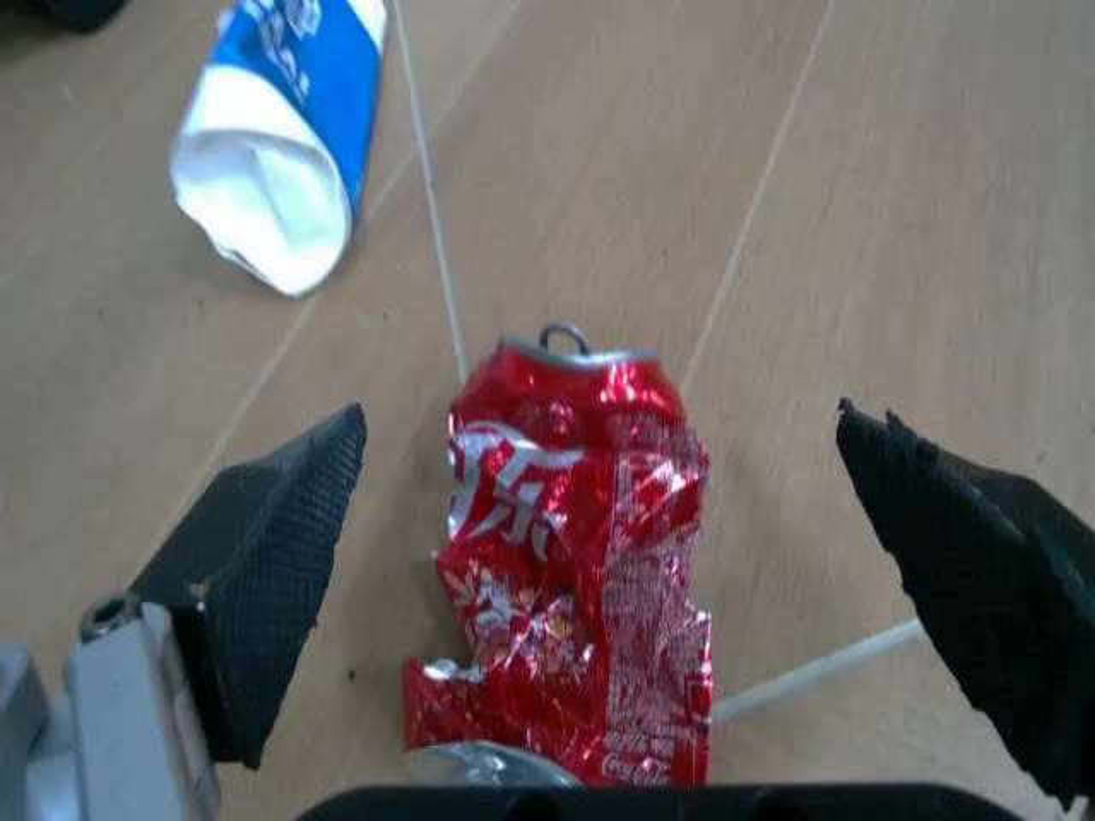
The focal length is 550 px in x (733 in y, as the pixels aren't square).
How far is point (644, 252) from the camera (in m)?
0.221
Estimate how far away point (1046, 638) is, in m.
0.073
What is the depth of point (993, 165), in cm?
22.0
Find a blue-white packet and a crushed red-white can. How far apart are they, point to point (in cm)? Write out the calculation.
Blue-white packet: pixel (283, 120), depth ~ 19.9 cm
Crushed red-white can: pixel (572, 584), depth ~ 15.7 cm
Offset in the image plane ~ 15.6 cm
Depth offset = 19.9 - 15.7 = 4.2 cm
Straight-line distance = sqrt(offset in the image plane**2 + depth offset**2) = sqrt(15.6**2 + 4.2**2) = 16.2 cm
